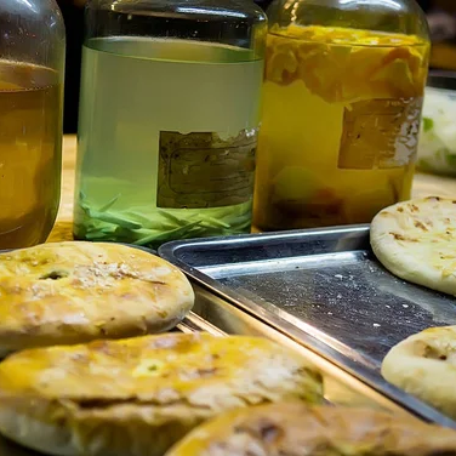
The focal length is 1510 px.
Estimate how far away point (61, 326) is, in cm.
90.2
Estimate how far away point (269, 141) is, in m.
1.228
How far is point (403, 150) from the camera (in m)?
1.218
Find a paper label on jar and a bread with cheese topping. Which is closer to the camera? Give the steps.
Paper label on jar: pixel (205, 169), depth ≈ 110.6 cm
Bread with cheese topping: pixel (136, 391), depth ≈ 81.8 cm
Depths: 81.8 < 110.6
Closer to the camera: bread with cheese topping
